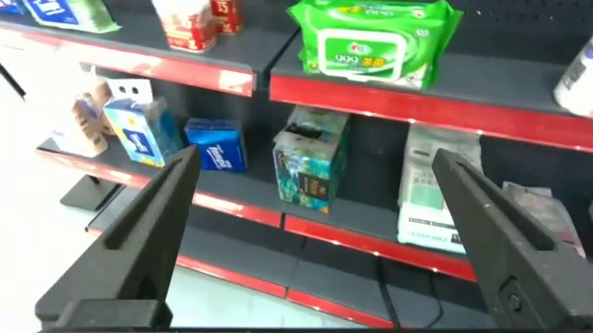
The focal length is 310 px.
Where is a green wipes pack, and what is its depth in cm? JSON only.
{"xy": [375, 41], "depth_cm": 39.3}
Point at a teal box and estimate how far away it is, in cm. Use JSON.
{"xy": [143, 123], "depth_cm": 74.5}
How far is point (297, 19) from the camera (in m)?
0.419
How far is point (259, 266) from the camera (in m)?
1.027
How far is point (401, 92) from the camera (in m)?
0.436
